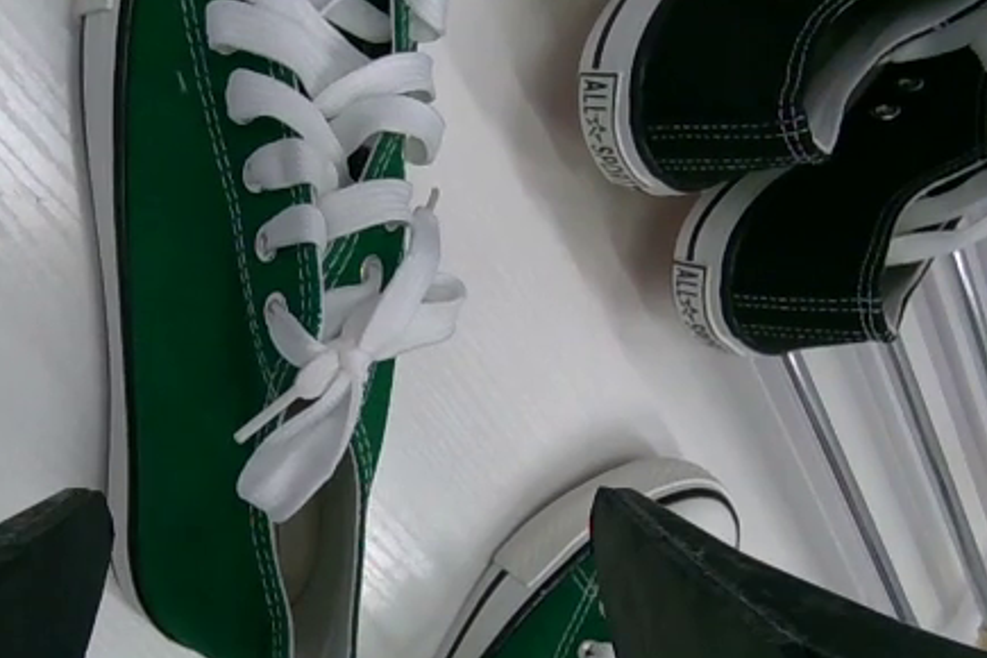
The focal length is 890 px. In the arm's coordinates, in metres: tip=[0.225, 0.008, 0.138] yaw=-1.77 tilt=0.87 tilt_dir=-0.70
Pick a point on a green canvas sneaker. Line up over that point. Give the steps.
Green canvas sneaker: at (257, 78)
Going straight down, the gripper lands at: (186, 426)
Offset right in the image ≈ 0.017 m
Offset up in the image ≈ 0.085 m
Image right, in the arm's axes = (cos(yaw), sin(yaw)) = (cos(-1.77), sin(-1.77)) = (-0.198, -0.980)
Image up, in the arm's axes = (-sin(yaw), cos(yaw)) = (0.980, -0.198)
Move = offset right × image right + offset up × image up = 0.017 × (-0.198, -0.980) + 0.085 × (0.980, -0.198) = (0.080, -0.033) m
New position = tip + move = (0.225, 0.008) + (0.080, -0.033) = (0.305, -0.025) m
Distance to move = √(0.080² + (-0.033)²) = 0.087 m
Lined up already (within 0.02 m)? 0.087 ≥ 0.02, so no
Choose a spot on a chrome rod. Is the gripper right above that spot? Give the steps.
Chrome rod: at (813, 402)
Going straight down, the gripper lands at: (186, 426)
Offset right in the image ≈ 0.307 m
Offset up in the image ≈ -0.023 m (measured parallel to the ground, though from here the point appears above the landing spot)
Image right, in the arm's axes = (cos(yaw), sin(yaw)) = (cos(-1.77), sin(-1.77)) = (-0.198, -0.980)
Image up, in the arm's axes = (-sin(yaw), cos(yaw)) = (0.980, -0.198)
Move = offset right × image right + offset up × image up = 0.307 × (-0.198, -0.980) + (-0.023) × (0.980, -0.198) = (-0.083, -0.296) m
New position = tip + move = (0.225, 0.008) + (-0.083, -0.296) = (0.142, -0.288) m
Distance to move = √((-0.083)² + (-0.296)²) = 0.307 m
Lined up (within 0.02 m)? 0.307 ≥ 0.02, so no
